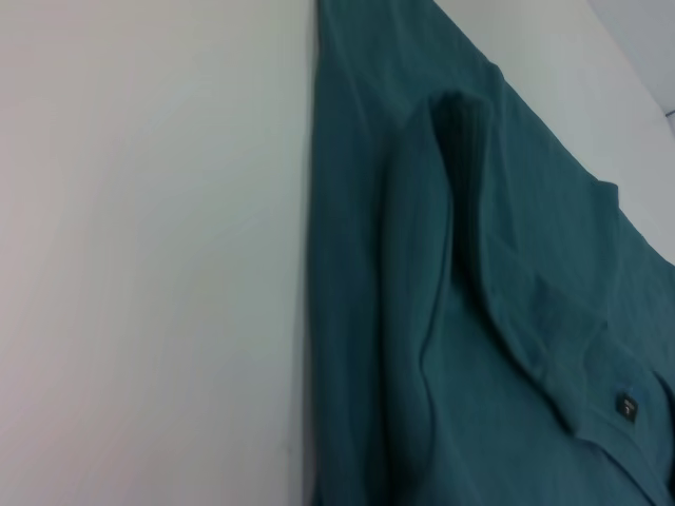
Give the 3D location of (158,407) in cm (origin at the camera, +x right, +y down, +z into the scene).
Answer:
(-4.5, 3.9, 16.8)

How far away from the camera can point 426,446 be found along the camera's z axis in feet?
0.75

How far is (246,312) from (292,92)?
11.2 cm

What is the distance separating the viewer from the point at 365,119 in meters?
0.30

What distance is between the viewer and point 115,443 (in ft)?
0.51

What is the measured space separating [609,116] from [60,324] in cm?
72.3

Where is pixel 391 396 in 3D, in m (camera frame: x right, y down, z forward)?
(0.022, 0.050, 0.230)

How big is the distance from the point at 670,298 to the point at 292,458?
1.752 feet

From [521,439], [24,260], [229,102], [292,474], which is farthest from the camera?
[521,439]

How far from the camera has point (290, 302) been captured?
221 millimetres

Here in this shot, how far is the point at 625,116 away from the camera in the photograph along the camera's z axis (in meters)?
0.82

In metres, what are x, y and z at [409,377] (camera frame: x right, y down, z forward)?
(0.029, 0.045, 0.237)

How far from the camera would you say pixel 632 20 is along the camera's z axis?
0.96 meters

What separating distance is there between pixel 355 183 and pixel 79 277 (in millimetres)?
138

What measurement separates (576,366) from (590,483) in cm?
5.9

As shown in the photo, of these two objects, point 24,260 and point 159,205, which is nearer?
point 24,260

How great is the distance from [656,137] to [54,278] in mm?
963

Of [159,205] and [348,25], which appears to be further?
[348,25]

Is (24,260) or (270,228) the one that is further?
(270,228)

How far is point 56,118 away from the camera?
0.588 ft

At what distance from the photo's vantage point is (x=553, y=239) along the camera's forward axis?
43.1 cm

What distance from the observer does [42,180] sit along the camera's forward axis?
0.552ft

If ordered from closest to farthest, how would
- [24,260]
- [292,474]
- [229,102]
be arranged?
1. [24,260]
2. [292,474]
3. [229,102]
